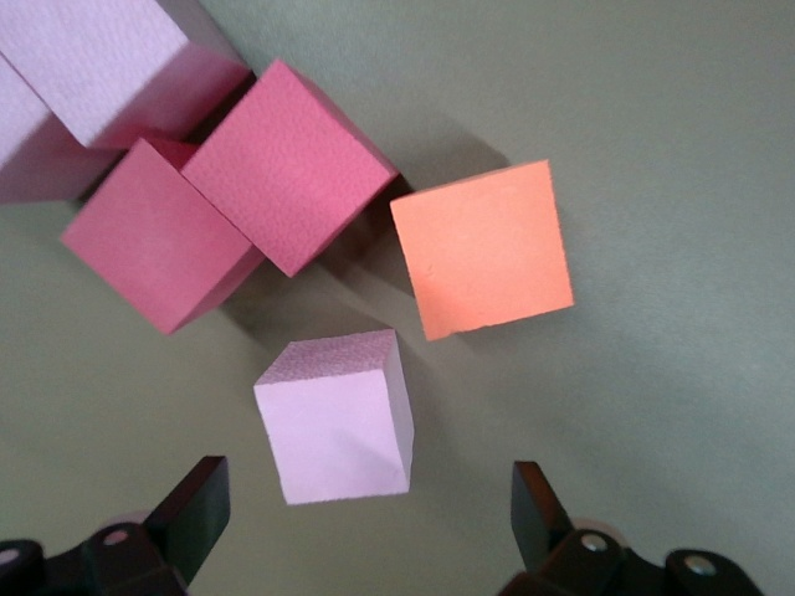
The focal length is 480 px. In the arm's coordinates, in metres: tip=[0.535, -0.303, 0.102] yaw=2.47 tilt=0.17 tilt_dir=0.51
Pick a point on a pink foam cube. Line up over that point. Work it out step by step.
Pink foam cube: at (122, 68)
Spot straight below the gripper: (384, 418)
Gap right in the picture ≈ -0.094 m
Gap up in the picture ≈ 0.142 m
Picture right, in the arm's axes = (cos(yaw), sin(yaw)) = (cos(2.47), sin(2.47)) = (-0.783, 0.622)
Picture up, in the arm's axes = (-sin(yaw), cos(yaw)) = (-0.622, -0.783)
Move = gap right × picture right + gap up × picture up = -0.094 × (-0.783, 0.622) + 0.142 × (-0.622, -0.783) = (-0.015, -0.170) m
New position = tip + move = (0.535, -0.303) + (-0.015, -0.170) = (0.520, -0.473) m
Length of the move = √((-0.015)² + (-0.170)²) = 0.171 m
Lined up to begin with (within 0.02 m)? 0.171 ≥ 0.02, so no
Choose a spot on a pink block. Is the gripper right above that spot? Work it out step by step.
Pink block: at (332, 397)
Spot straight below the gripper: (384, 418)
Gap right in the picture ≈ -0.023 m
Gap up in the picture ≈ 0.010 m
Picture right, in the arm's axes = (cos(yaw), sin(yaw)) = (cos(2.47), sin(2.47)) = (-0.783, 0.622)
Picture up, in the arm's axes = (-sin(yaw), cos(yaw)) = (-0.622, -0.783)
Move = gap right × picture right + gap up × picture up = -0.023 × (-0.783, 0.622) + 0.010 × (-0.622, -0.783) = (0.012, -0.022) m
New position = tip + move = (0.535, -0.303) + (0.012, -0.022) = (0.547, -0.325) m
Length of the move = √(0.012² + (-0.022)²) = 0.025 m
Lined up (within 0.02 m)? 0.025 ≥ 0.02, so no
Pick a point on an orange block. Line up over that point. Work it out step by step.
Orange block: at (481, 242)
Spot straight below the gripper: (384, 418)
Gap right in the picture ≈ 0.040 m
Gap up in the picture ≈ 0.077 m
Picture right, in the arm's axes = (cos(yaw), sin(yaw)) = (cos(2.47), sin(2.47)) = (-0.783, 0.622)
Picture up, in the arm's axes = (-sin(yaw), cos(yaw)) = (-0.622, -0.783)
Move = gap right × picture right + gap up × picture up = 0.040 × (-0.783, 0.622) + 0.077 × (-0.622, -0.783) = (-0.079, -0.035) m
New position = tip + move = (0.535, -0.303) + (-0.079, -0.035) = (0.456, -0.338) m
Length of the move = √((-0.079)² + (-0.035)²) = 0.086 m
Lined up to begin with (within 0.02 m)? 0.086 ≥ 0.02, so no
